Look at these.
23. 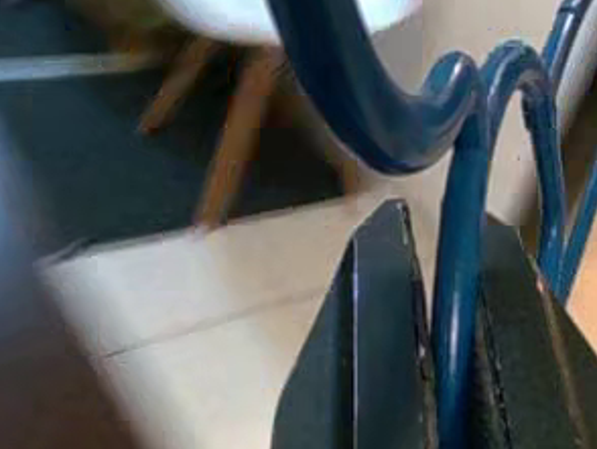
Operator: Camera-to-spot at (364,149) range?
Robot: About 6.6 centimetres
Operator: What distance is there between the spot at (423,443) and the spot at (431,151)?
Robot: About 2.5 centimetres
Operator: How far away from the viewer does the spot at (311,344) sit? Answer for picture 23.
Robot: About 8.3 centimetres
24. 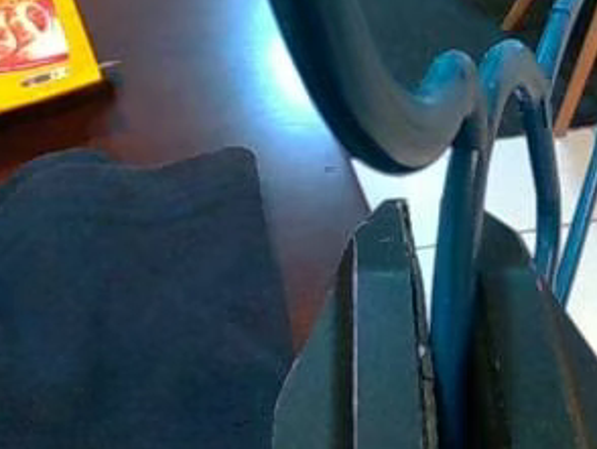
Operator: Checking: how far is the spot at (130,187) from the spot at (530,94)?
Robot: About 20.5 centimetres
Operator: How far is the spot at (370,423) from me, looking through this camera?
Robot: About 7.0 centimetres
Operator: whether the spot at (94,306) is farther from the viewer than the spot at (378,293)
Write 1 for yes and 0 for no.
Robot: 1
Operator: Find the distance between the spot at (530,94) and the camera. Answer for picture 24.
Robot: About 11.7 centimetres
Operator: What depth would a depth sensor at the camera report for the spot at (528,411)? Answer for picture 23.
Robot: About 7.2 centimetres
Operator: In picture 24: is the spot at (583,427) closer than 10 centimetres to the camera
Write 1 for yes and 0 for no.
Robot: 1
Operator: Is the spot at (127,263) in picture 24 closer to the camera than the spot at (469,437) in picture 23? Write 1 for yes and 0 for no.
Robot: 0
